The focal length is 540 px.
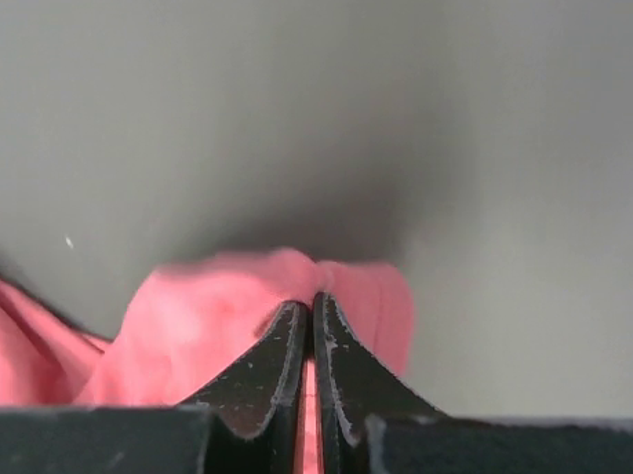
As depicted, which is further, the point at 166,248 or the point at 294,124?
the point at 166,248

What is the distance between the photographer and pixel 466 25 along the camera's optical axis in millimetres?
232

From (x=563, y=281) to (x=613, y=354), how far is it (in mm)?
40

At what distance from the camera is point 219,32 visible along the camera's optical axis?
0.911ft

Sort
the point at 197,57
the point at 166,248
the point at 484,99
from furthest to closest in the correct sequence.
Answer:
the point at 166,248, the point at 197,57, the point at 484,99

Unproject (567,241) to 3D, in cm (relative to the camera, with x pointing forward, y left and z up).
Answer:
(23.8, -11.2, -0.2)

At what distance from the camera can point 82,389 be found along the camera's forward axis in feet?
1.194

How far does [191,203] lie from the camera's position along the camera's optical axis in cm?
31.1

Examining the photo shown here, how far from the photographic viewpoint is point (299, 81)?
10.53 inches

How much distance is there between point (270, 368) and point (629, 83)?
0.201 metres

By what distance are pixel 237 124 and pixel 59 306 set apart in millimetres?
194

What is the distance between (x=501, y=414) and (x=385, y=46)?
189mm

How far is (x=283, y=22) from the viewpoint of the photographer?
263mm

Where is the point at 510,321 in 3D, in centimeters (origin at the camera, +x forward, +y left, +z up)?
(25.7, -9.3, -4.1)

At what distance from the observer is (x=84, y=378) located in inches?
14.34

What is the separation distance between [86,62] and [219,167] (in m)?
0.106

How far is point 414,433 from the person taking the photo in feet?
0.107

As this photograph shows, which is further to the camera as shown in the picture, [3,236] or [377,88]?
[3,236]

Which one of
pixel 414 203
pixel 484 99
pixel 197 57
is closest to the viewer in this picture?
pixel 484 99

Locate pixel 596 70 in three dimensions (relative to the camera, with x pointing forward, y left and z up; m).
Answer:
(0.217, -0.115, 0.068)

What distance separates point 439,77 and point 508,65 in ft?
0.098

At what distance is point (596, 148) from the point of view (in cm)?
22.4

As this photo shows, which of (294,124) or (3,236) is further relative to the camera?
(3,236)
